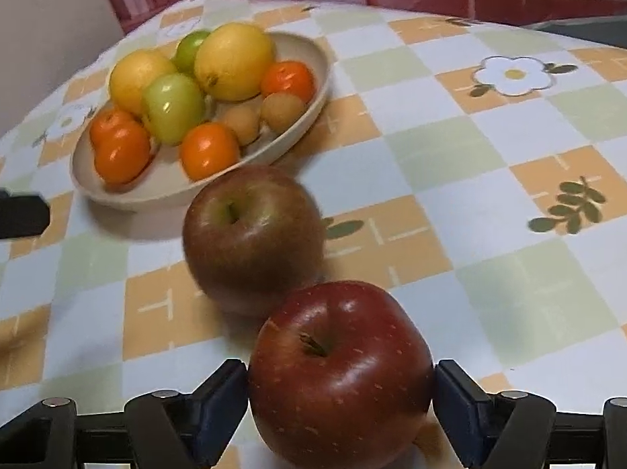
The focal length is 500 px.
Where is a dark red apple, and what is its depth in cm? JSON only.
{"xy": [253, 225], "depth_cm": 19.6}
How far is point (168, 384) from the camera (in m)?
0.219
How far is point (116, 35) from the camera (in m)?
1.044
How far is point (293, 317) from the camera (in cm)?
13.4
